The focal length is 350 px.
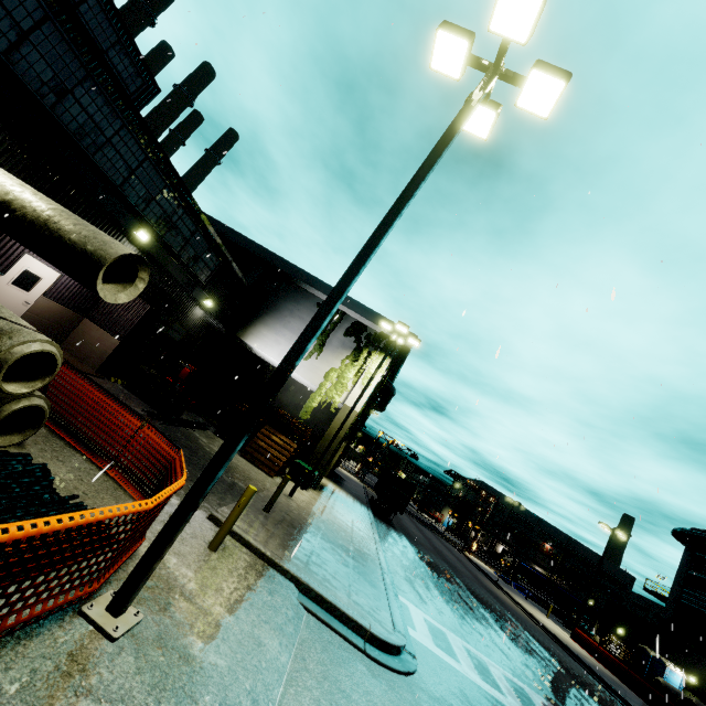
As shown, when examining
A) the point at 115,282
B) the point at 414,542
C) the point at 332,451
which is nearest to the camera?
the point at 115,282

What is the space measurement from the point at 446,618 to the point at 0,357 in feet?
50.0

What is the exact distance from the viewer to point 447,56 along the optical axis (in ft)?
21.2

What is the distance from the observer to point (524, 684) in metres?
11.5

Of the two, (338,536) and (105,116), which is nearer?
(105,116)

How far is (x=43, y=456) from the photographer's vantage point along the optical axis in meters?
6.30

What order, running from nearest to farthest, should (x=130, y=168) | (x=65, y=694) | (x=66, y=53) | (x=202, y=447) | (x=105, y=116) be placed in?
(x=65, y=694)
(x=66, y=53)
(x=105, y=116)
(x=130, y=168)
(x=202, y=447)

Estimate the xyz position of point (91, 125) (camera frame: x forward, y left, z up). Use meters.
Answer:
(9.75, 7.24, 6.29)

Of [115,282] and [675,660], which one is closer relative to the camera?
[115,282]

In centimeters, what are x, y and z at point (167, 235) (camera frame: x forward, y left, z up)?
(1408, 741, 469)

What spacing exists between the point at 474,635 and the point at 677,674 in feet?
101

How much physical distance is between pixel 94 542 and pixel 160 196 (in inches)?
504

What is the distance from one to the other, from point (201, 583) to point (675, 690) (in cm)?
3712

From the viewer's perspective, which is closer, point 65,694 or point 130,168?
point 65,694

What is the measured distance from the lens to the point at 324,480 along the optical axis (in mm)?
26984

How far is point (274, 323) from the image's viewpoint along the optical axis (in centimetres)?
2255

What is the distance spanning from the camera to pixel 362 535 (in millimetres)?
16266

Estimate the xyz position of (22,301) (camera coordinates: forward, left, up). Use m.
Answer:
(12.49, 11.69, 1.82)

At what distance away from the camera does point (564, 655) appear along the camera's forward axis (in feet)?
70.2

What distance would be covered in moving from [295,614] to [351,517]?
41.9ft

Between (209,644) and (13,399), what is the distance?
4.76m

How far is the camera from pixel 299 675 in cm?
527

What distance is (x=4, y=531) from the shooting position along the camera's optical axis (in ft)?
13.1
